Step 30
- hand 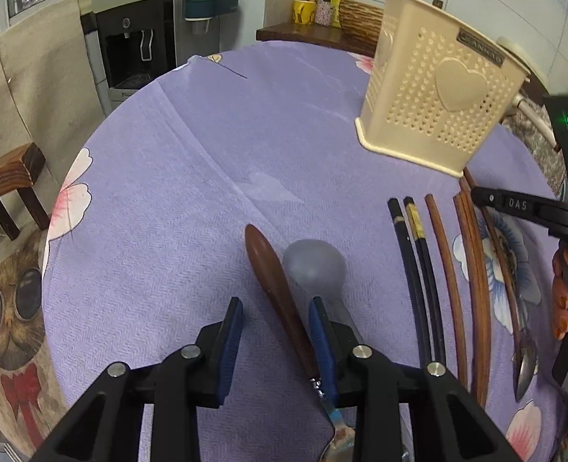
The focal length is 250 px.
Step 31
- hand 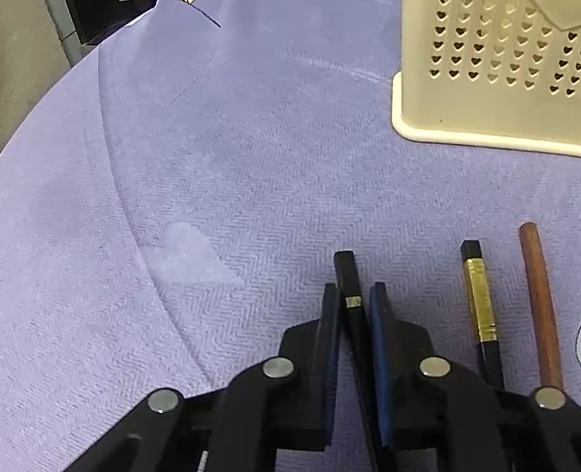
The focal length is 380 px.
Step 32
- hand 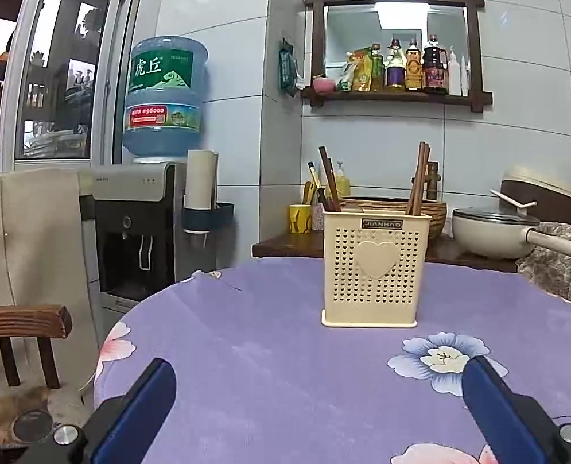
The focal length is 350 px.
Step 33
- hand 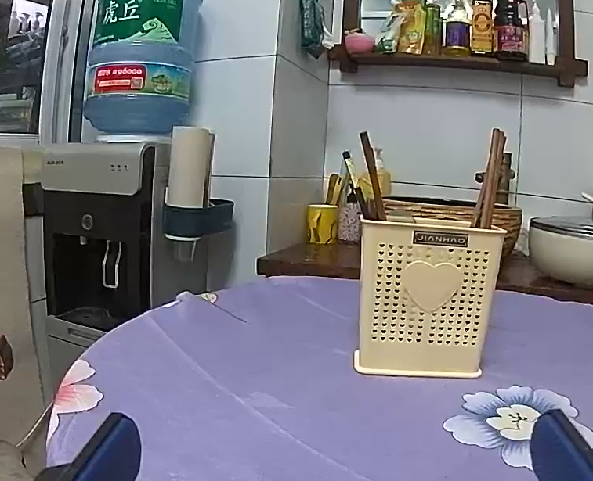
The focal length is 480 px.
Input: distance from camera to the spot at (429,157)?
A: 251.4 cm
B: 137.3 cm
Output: B
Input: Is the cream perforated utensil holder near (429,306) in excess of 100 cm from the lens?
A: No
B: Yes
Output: A
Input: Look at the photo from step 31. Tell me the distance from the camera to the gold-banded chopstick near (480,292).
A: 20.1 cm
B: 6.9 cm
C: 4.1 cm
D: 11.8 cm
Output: D
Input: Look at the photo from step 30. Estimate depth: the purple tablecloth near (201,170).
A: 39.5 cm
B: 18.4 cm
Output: B
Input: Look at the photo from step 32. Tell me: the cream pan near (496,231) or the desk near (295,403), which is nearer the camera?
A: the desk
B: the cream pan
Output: A
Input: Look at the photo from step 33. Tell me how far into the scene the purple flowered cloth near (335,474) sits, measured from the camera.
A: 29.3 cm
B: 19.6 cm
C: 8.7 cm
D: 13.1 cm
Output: A
